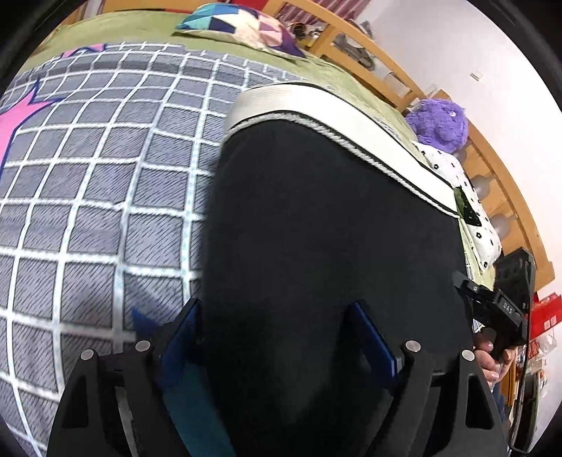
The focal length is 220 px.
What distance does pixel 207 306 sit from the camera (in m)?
0.093

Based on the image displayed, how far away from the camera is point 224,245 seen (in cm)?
9.6

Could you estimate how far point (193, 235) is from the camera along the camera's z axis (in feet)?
0.401

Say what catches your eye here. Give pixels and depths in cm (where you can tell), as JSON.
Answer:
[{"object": "grey checked bedspread", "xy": [87, 175]}, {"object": "black pants", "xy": [316, 229]}, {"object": "wooden bed rail", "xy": [506, 183]}, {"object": "purple plush toy", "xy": [438, 123], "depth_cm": 80.2}, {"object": "white spotted cushion", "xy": [470, 195]}, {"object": "patterned pillow", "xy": [242, 27]}]

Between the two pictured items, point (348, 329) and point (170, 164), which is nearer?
point (348, 329)

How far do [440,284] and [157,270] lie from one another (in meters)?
0.246

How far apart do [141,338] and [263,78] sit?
345 mm

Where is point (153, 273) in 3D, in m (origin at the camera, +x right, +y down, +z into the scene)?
(-0.066, 0.015, 0.101)

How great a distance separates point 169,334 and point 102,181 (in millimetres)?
111

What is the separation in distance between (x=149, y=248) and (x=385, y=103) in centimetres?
131.2

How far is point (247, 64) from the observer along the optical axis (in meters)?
0.297

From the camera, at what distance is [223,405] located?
0.261 ft

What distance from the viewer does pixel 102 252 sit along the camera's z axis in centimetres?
9.0

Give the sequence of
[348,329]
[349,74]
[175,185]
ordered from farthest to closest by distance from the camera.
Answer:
[349,74]
[175,185]
[348,329]

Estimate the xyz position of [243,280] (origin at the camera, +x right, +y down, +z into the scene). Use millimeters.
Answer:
(-14, 15, 91)

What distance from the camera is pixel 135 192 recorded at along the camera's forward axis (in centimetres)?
11.4

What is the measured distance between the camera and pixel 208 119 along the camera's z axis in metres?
0.177

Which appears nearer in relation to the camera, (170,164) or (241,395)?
(241,395)
